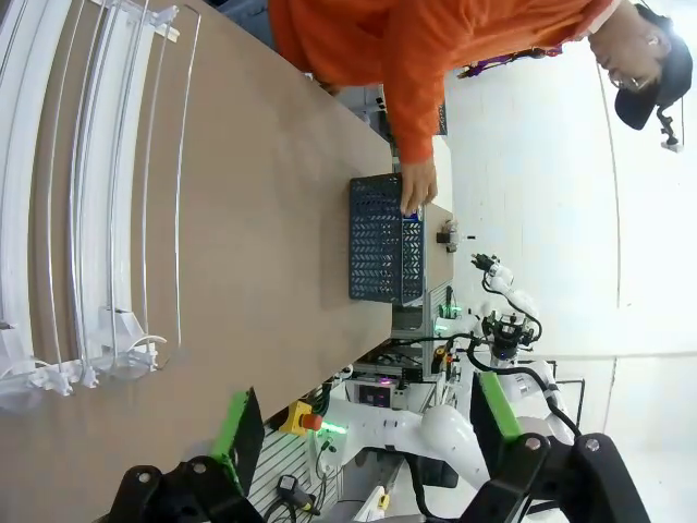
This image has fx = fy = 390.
is the dispenser at pixel x=76, y=196 behind the spot at pixel x=445, y=387 depth-wise
(A) No
(B) Yes
(A)
is the spot at pixel x=20, y=327 closer than 10 cm to the camera
(A) Yes
(B) No
(B)
Say which is nearer to the lens: the spot at pixel x=647, y=487 or the spot at pixel x=108, y=218.
(A) the spot at pixel x=647, y=487
(B) the spot at pixel x=108, y=218
(B)
How far is the spot at pixel x=646, y=277 beyond the spot at pixel x=286, y=401 as seen from the camera?
(A) 191.5 cm
(B) 279.9 cm
(B)
Could you estimate how far the spot at pixel x=70, y=248 is from the camera?
(A) 46.8 cm
(B) 28.4 cm
(C) 77.3 cm
(B)
